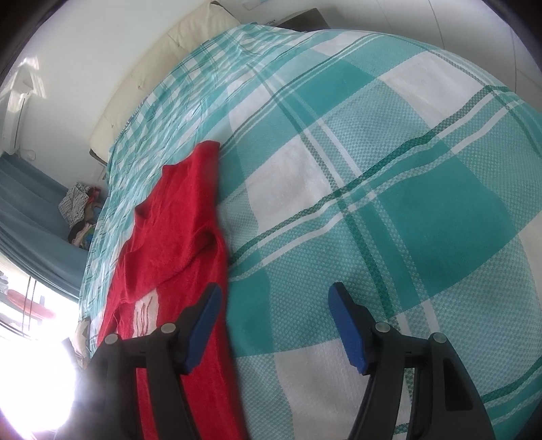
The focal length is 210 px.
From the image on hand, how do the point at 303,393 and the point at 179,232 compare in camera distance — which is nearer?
the point at 303,393

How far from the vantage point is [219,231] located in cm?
20.0

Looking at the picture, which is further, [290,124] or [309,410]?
[290,124]

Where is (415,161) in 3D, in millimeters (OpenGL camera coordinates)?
(94, 47, -109)

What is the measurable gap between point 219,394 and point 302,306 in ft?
0.32

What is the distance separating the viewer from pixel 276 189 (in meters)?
0.18

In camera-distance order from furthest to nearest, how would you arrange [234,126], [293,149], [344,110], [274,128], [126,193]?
1. [126,193]
2. [234,126]
3. [274,128]
4. [293,149]
5. [344,110]

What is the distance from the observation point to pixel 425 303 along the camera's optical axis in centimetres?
8.3

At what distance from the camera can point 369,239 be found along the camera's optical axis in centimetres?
11.5

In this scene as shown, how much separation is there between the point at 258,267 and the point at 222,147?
192mm

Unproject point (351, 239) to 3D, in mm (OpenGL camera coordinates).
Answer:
(48, -4, -123)

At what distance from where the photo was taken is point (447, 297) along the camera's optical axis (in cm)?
7.5

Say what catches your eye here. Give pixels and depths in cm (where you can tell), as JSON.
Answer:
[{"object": "cream headboard", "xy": [176, 61]}, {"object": "sweater", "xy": [176, 230], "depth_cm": 24.3}]

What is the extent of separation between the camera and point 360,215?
0.408ft

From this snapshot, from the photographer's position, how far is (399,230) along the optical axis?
4.14 inches

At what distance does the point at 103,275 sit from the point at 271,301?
681 mm

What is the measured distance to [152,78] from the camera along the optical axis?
38.59 inches

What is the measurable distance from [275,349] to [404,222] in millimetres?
114
